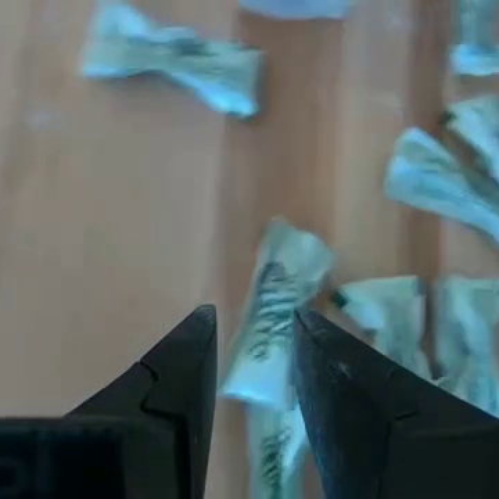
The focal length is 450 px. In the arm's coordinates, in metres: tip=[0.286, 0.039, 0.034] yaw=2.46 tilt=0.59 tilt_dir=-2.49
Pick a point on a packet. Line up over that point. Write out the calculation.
Packet: at (135, 47)
Where the gripper would land: (232, 338)
Gap right in the image ≈ -0.035 m
Gap up in the image ≈ 0.099 m
Image right, in the arm's axes = (cos(yaw), sin(yaw)) = (cos(2.46), sin(2.46)) = (-0.777, 0.630)
Image up, in the arm's axes = (-sin(yaw), cos(yaw)) = (-0.630, -0.777)
Move = gap right * image right + gap up * image up = -0.035 * (-0.777, 0.630) + 0.099 * (-0.630, -0.777) = (-0.035, -0.099) m
Target = tip + move = (0.286, 0.039) + (-0.035, -0.099) = (0.251, -0.060) m
Distance to move = sqrt((-0.035)^2 + (-0.099)^2) = 0.105 m
Lined up to begin with (within 0.02 m)? 0.105 >= 0.02, so no
